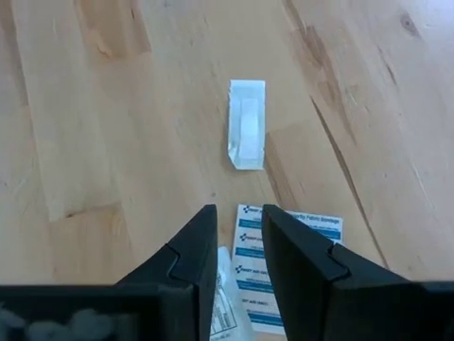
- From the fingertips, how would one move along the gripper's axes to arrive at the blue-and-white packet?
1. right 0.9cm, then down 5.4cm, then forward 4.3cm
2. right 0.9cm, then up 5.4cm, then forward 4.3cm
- 1
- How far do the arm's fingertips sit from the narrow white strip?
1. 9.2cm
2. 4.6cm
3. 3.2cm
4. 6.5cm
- 1
